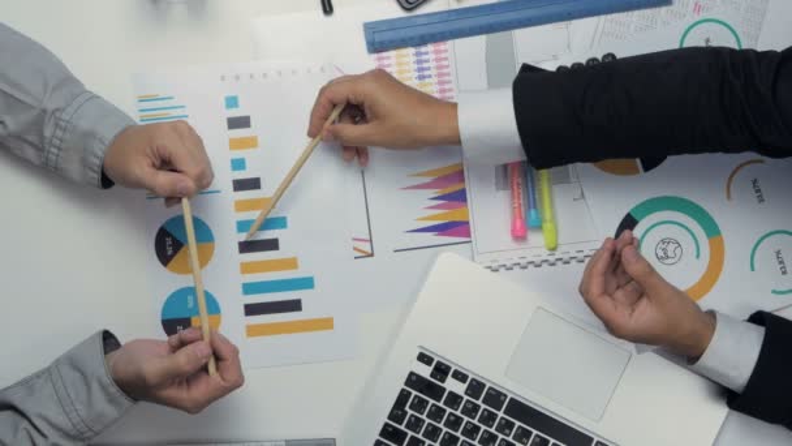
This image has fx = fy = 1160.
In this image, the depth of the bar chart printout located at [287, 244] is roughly 1144 mm.
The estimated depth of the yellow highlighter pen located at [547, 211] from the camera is 1127 mm.
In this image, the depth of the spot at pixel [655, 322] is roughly 1049 mm.
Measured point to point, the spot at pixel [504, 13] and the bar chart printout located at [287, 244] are 313 mm apart.
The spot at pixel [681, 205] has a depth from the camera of 1126 mm.
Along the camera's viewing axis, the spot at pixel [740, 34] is 1130 mm out.
